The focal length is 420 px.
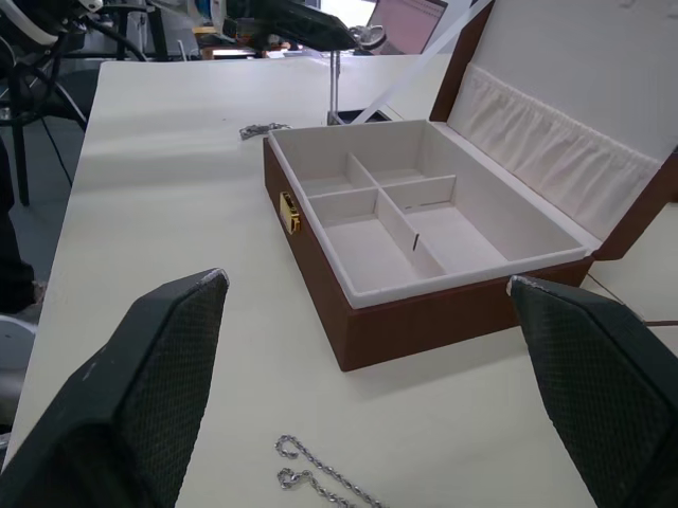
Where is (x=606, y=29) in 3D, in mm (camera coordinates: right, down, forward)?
(178, -150, 269)

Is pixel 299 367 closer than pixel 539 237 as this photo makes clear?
Yes

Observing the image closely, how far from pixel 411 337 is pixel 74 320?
21.5 centimetres

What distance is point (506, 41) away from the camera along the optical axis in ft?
1.136

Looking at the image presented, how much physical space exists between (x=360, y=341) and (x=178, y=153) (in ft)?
1.066

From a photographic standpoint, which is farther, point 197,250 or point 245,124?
point 245,124

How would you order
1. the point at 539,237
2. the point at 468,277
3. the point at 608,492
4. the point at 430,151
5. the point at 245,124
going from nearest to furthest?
the point at 608,492
the point at 468,277
the point at 539,237
the point at 430,151
the point at 245,124

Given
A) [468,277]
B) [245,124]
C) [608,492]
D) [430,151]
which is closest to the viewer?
[608,492]

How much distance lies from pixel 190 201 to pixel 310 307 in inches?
6.70

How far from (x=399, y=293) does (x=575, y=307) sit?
0.487 feet

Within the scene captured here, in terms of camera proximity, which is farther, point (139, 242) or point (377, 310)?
point (139, 242)

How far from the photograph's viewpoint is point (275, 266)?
1.041 ft

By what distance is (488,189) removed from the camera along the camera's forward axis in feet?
1.125

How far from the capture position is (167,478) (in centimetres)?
6.7

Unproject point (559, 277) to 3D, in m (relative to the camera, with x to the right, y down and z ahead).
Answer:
(0.140, 0.014, 0.260)

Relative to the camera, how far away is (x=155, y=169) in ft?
1.372

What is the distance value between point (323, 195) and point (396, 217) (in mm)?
63

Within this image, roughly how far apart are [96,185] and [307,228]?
24.3 centimetres

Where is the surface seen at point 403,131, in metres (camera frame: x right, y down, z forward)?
(0.064, -0.122, 0.409)

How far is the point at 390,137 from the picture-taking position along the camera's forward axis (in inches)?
16.06

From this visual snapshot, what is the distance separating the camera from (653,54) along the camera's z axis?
24.5 cm

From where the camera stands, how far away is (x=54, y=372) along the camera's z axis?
0.235m

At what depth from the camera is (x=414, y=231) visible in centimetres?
31.2
